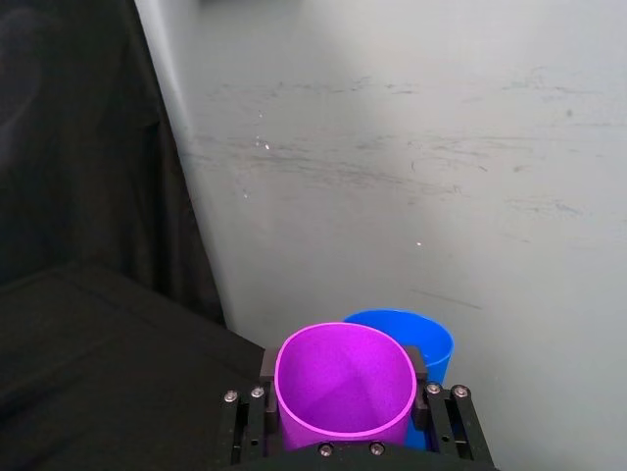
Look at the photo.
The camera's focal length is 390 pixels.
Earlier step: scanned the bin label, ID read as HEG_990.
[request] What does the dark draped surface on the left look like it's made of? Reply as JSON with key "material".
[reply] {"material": "fabric"}
[request] Which of these is closer to the viewer: point (20, 154) or point (602, 174)?
[reply] Point (602, 174).
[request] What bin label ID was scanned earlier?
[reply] HEG_990
[request] is point (136, 187) behind point (515, 362) depth-wise
Yes or no?
[reply] Yes.
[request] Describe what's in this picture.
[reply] A gripper is holding a purple cup, with a blue cup right behind it, on a scuffed grey surface next to black cloth.
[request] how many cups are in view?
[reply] There are two cups.
[request] Is point (128, 287) farther from the camera than the purple cup at (343, 388)? Yes or no?
[reply] Yes.
